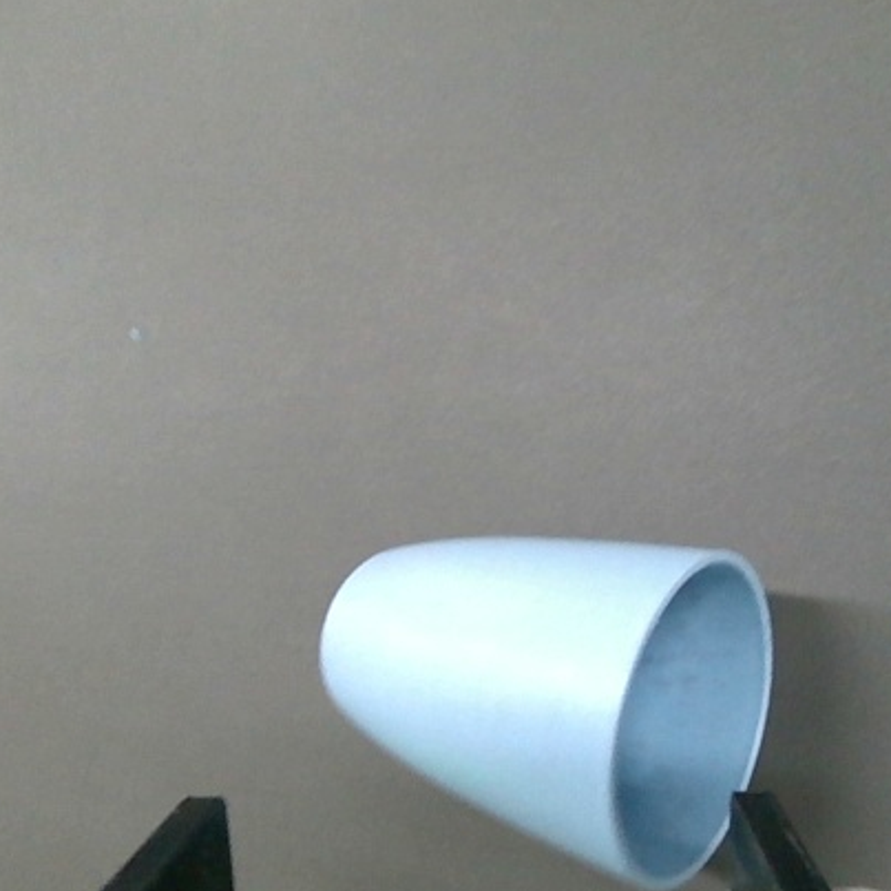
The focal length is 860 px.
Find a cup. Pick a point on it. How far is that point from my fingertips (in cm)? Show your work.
Where the fingertips would meet: pixel (483, 850), depth ≈ 16.4 cm
Cup: pixel (578, 684), depth ≈ 17.6 cm
Ahead = object depth - fingertip depth = 17.6 - 16.4 = 1.2 cm
Right of the fingertips ≈ 1.9 cm
Down from the fingertips ≈ -3.0 cm
Distance = sqrt(ahead^2 + right^2 + down^2) = sqrt(1.2^2 + 1.9^2 + (-3.0)^2) = 3.7 cm
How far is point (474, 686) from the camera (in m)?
0.196
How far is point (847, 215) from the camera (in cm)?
22.8
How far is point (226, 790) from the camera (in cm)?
33.7
